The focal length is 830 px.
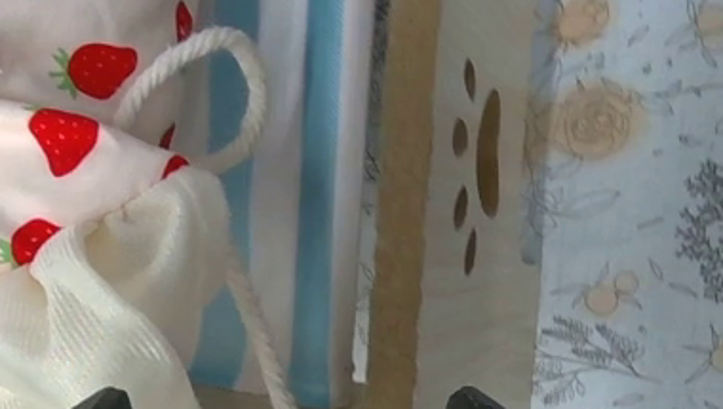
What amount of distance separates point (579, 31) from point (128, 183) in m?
0.207

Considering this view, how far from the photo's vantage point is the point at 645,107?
317 millimetres

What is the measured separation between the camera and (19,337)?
177mm

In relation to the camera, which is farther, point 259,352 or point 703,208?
point 703,208

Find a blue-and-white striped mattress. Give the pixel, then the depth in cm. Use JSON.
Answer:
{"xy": [284, 118], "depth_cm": 24.9}

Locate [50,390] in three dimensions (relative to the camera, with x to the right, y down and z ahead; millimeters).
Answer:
(-70, 42, 176)

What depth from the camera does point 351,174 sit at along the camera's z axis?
9.69 inches

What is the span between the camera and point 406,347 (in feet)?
0.613

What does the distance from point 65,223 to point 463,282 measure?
0.336 feet

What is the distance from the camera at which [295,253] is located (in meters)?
0.248

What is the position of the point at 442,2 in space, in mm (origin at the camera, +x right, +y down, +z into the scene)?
(17, -44, 191)

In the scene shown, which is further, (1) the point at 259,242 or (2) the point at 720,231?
(2) the point at 720,231

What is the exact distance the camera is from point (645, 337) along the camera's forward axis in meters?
0.309

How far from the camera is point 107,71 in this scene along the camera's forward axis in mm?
202

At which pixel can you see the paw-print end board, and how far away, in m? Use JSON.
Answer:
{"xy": [430, 214], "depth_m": 0.191}

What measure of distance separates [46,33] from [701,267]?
234 millimetres

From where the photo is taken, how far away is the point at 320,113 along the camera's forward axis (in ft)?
0.824

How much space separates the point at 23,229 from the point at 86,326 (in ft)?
0.098

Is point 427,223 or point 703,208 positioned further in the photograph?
point 703,208
